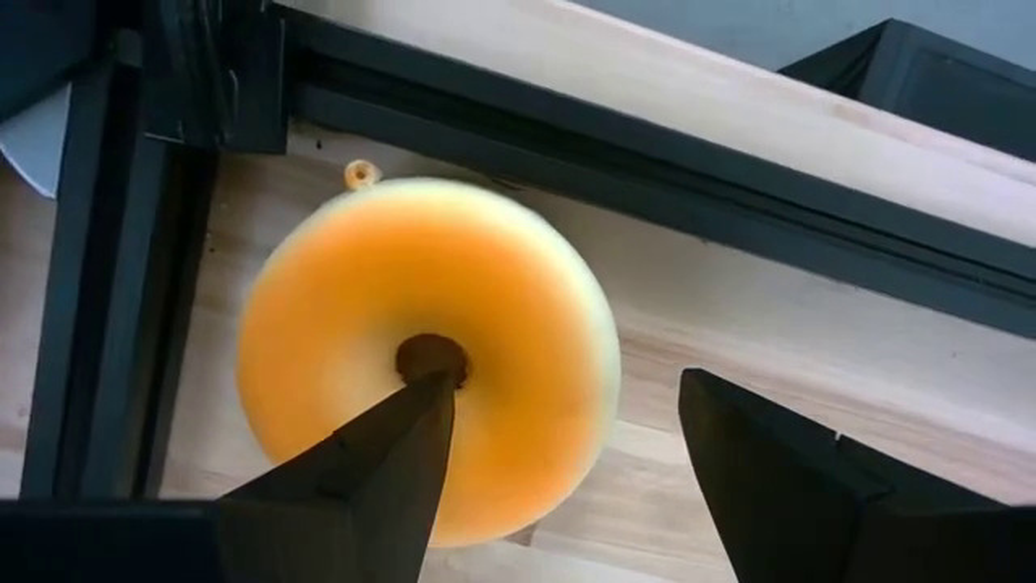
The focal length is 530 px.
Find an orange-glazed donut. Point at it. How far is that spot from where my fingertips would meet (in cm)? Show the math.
Where the fingertips would meet: pixel (571, 388), depth: about 11.0 cm
Orange-glazed donut: pixel (423, 256), depth: about 10.0 cm
Ahead = object depth - fingertip depth = 10.0 - 11.0 = -1.0 cm
Right of the fingertips: about -2.9 cm
Down from the fingertips: about -2.7 cm
Straight-line distance = sqrt(ahead^2 + right^2 + down^2) = sqrt((-1.0)^2 + (-2.9)^2 + (-2.7)^2) = 4.1 cm
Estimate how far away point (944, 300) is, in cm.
11.7
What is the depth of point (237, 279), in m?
0.129
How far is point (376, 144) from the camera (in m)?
0.123
